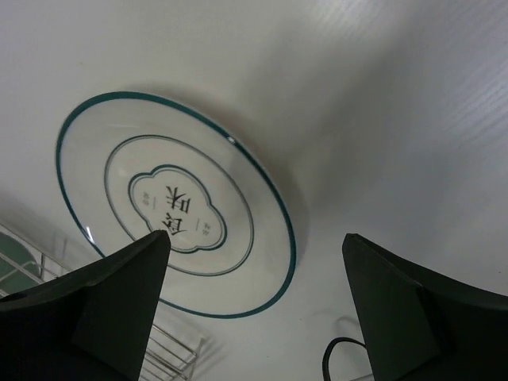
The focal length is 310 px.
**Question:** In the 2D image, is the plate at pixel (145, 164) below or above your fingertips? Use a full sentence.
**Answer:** In the 2D image, the plate at pixel (145, 164) is above the fingertips.

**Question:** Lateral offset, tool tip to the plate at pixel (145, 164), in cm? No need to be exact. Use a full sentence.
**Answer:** For the fingers to line up with the plate at pixel (145, 164), the hand should shift 8cm to the left.

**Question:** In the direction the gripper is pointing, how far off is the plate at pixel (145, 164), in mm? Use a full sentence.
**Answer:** The along-axis distance from the fingertips to the plate at pixel (145, 164) works out to 90mm.

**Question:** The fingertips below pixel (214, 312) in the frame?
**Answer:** No.

